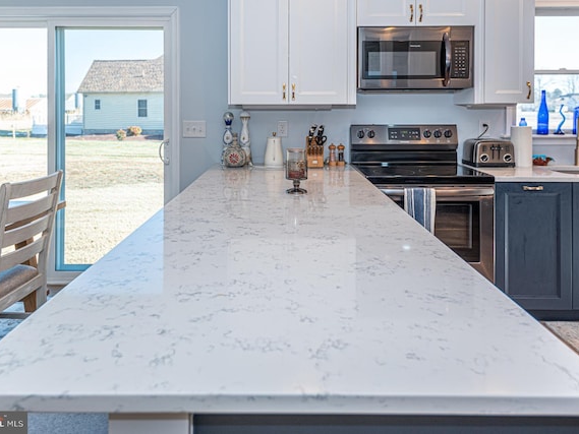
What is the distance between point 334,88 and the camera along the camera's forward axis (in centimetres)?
378

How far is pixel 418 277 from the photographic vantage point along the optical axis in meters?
1.13

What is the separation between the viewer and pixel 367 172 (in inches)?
149

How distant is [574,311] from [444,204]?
98 cm

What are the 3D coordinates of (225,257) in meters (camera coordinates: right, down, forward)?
(-0.13, 0.08, 1.31)

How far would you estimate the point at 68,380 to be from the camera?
2.24 feet

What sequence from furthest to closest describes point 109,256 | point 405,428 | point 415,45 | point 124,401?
point 415,45 > point 109,256 > point 405,428 > point 124,401

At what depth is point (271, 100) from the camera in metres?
3.79

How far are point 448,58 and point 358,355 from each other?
10.6 feet

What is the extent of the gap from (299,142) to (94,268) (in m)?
3.06

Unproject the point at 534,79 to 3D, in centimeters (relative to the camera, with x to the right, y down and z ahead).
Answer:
(152, -85, 404)

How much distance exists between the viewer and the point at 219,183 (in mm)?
2948

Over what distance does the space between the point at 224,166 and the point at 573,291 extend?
2.11m

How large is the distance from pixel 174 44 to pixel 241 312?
3.50 metres

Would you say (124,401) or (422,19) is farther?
(422,19)

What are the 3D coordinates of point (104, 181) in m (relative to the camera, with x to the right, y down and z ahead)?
(-1.24, -0.24, 4.33)

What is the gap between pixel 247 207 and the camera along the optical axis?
208 cm

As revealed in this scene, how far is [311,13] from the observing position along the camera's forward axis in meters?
3.74

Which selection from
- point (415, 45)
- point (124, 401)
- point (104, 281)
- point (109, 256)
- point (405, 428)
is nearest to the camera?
point (124, 401)

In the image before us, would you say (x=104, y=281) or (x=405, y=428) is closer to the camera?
(x=405, y=428)

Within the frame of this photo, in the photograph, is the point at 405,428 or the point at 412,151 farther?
the point at 412,151

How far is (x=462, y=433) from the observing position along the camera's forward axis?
88 cm

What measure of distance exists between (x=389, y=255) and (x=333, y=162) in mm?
2727
